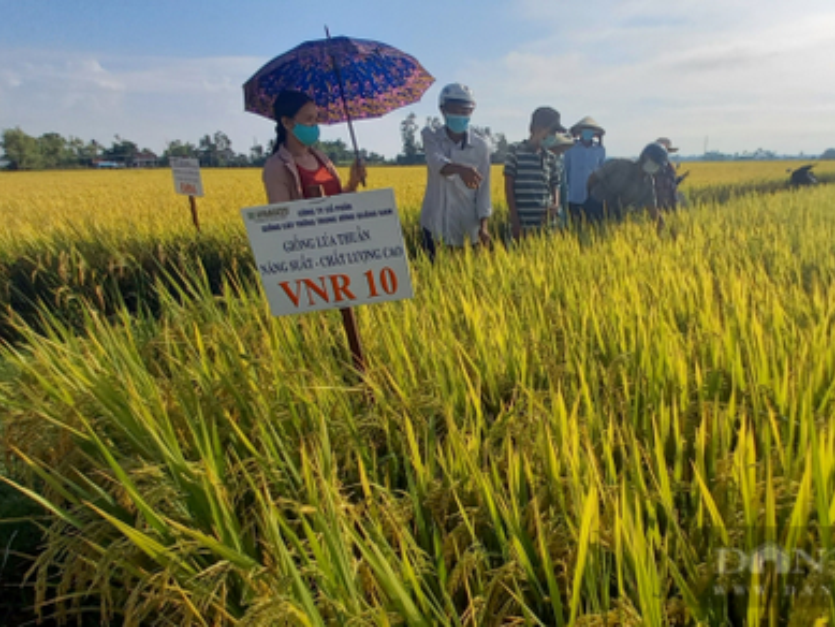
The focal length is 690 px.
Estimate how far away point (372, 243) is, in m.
2.243
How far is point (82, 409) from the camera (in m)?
2.094
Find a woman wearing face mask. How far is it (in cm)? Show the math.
Location: (301, 155)
Edges: (282, 93), (316, 196)
Span in the image = sqrt((316 - 282)^2 + (196 - 93)^2) = 108 px
True span: about 50.4 cm
Distance from the camera = focal length * true span / span in the image = 690 * 50.4 / 108 = 322.0 cm
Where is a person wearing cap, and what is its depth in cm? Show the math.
Location: (456, 177)
Edges: (453, 245), (458, 84)
Span in the image = sqrt((458 - 453)^2 + (245 - 84)^2) = 161 px
True span: about 97.9 cm
Distance from the camera = focal length * true span / span in the image = 690 * 97.9 / 161 = 419.6 cm
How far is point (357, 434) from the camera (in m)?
1.891
